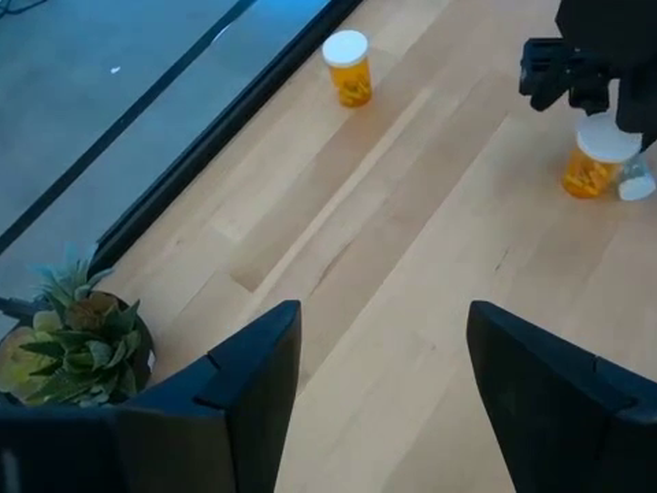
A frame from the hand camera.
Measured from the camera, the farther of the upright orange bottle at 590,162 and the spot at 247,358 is the upright orange bottle at 590,162.
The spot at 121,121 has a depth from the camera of 187.4 centimetres.
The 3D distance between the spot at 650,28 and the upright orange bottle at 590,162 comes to 14.2 centimetres.
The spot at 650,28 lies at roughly 22.6 centimetres from the camera.
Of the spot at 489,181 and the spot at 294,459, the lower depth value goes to the spot at 294,459.
